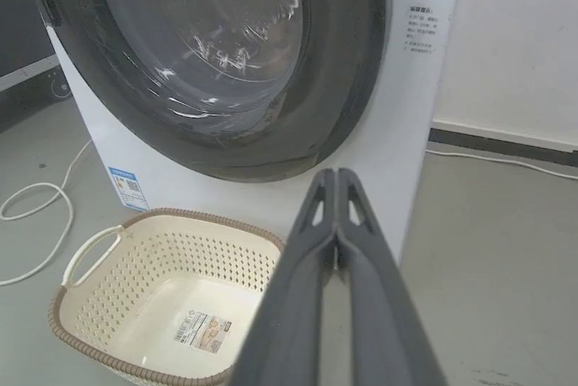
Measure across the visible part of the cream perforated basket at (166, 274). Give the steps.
Actual size ≈ 25.4 cm
Edge pixels: (124, 377), (193, 211)
Size in the image = sqrt((193 - 124)^2 + (377 - 211)^2) = 180 px
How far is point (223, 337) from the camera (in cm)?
56.7
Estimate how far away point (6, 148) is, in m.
1.013
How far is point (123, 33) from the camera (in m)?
0.503
